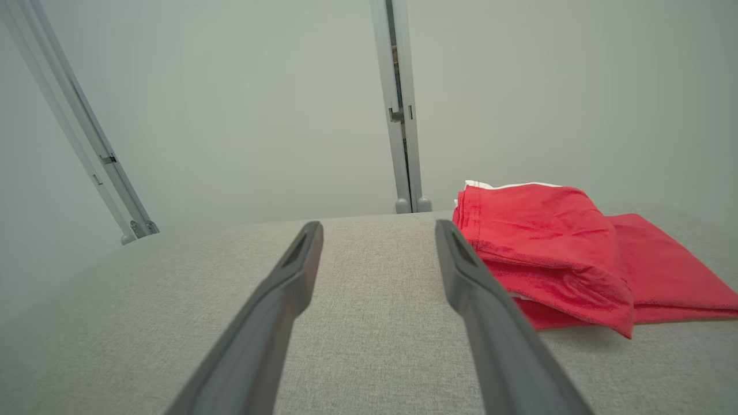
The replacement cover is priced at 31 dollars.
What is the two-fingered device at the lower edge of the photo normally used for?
It is normally used for grasping and moving objects.
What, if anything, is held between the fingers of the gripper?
The gripper is not holding anything between its fingers.
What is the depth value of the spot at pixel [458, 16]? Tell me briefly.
0.631 meters or so.
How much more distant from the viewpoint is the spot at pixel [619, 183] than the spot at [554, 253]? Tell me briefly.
The spot at pixel [619, 183] sits 0.488 meters further back.
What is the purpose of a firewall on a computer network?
A firewall monitors network traffic and blocks connections that are not permitted.
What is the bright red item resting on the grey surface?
It is a folded piece of red fabric.
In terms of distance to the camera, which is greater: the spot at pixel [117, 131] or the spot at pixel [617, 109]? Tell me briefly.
It would be the spot at pixel [117, 131].
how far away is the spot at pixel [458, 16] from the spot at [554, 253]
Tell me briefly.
About 0.611 meters, straight-line.
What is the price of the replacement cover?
31 dollars
